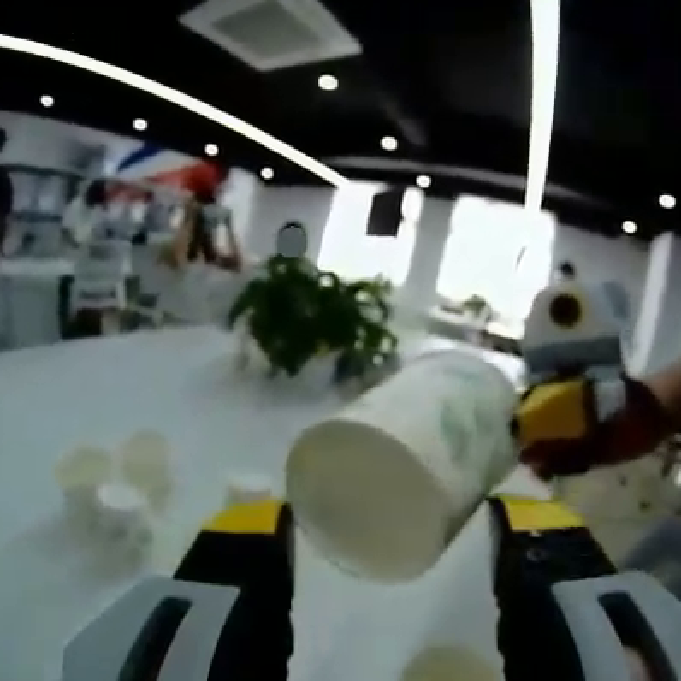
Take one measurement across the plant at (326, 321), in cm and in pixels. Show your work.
Physical size ≈ 37.8 cm
Opposite edges: (232, 306), (390, 332)
Size in pixels = √((390 − 232)² + (332 − 306)²) = 160 px
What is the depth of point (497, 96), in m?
2.66
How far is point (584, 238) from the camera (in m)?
4.74
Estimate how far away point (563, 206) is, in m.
4.79
